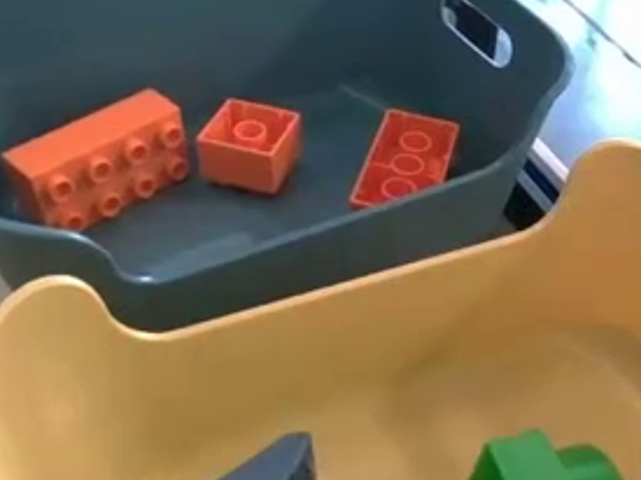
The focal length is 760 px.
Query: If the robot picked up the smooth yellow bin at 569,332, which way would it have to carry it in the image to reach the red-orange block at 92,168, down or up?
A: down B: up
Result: B
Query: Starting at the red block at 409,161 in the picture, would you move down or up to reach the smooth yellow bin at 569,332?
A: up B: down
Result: B
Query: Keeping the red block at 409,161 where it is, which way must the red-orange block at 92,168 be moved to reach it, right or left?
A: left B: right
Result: B
